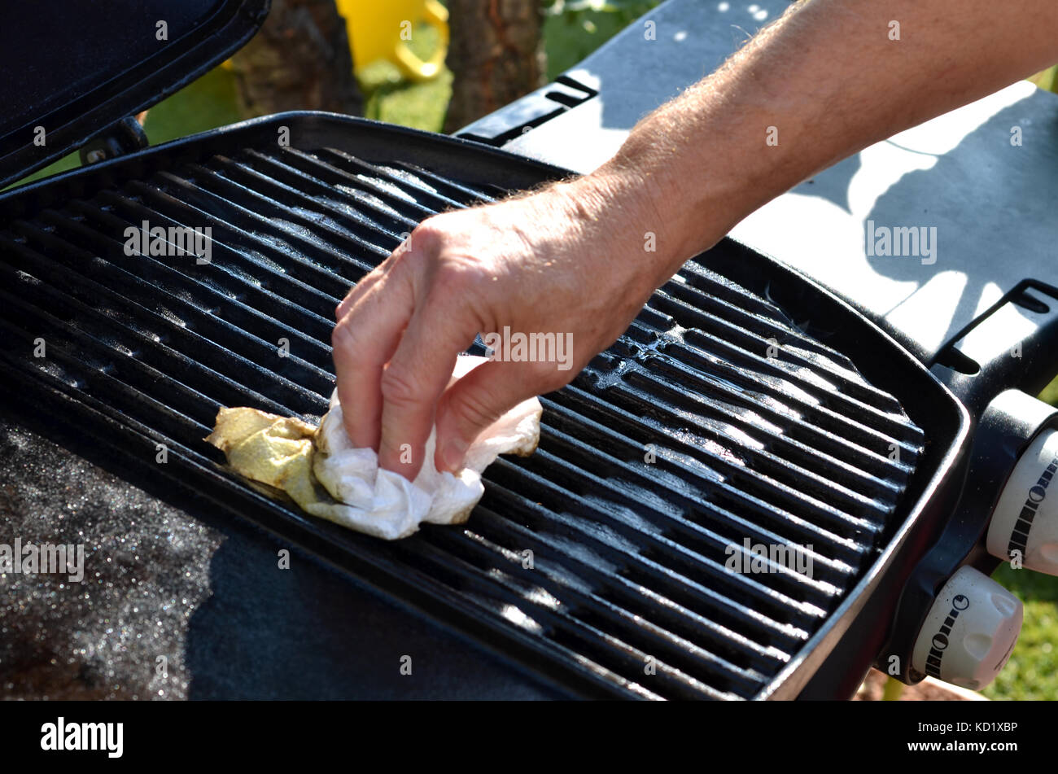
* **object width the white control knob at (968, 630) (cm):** 4.5
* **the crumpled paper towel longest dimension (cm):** 12.4
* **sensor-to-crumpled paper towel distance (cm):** 59.0
